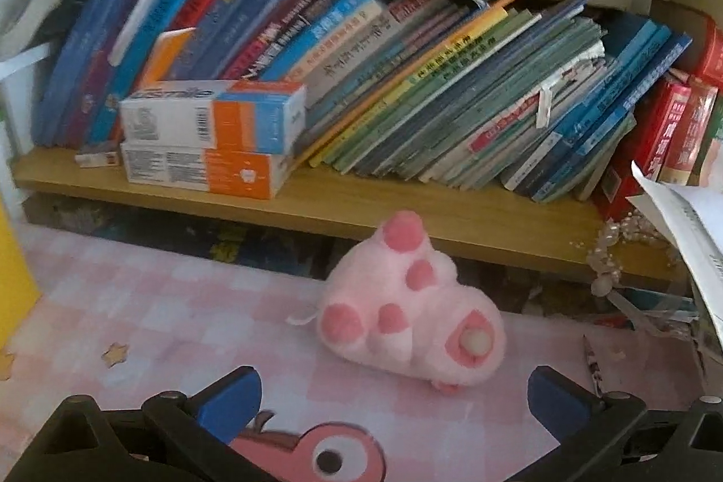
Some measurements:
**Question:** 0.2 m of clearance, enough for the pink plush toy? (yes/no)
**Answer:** yes

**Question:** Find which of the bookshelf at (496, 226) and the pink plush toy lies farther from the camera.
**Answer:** the bookshelf

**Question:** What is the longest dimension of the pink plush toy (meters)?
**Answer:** 0.097 m

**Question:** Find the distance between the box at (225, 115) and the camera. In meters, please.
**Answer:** 0.271 m

